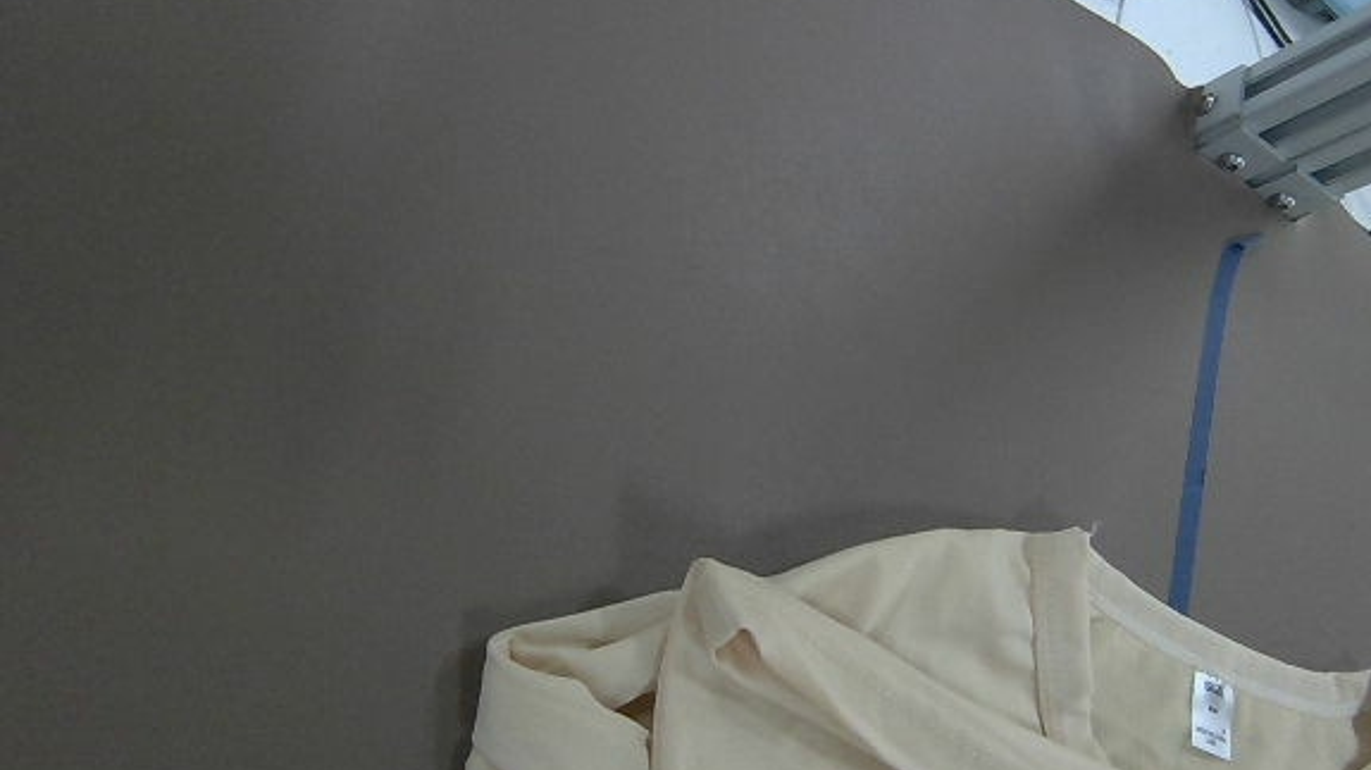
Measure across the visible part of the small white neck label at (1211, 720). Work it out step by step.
Actual span ~ 2.5 cm
Opposite edges: (1210, 753), (1214, 677)
Apparent span = sqrt((1214 - 1210)**2 + (753 - 677)**2) = 76 px
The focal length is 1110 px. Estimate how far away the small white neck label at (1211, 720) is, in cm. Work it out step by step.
Distance from the camera = focal length * actual span / apparent span = 1110 * 2.5 / 76 = 36.5 cm
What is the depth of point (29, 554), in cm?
22.6
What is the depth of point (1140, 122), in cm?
44.4
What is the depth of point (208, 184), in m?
0.26
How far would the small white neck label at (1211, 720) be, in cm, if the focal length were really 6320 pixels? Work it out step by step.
Distance from the camera = focal length * actual span / apparent span = 6320 * 2.5 / 76 = 207.9 cm
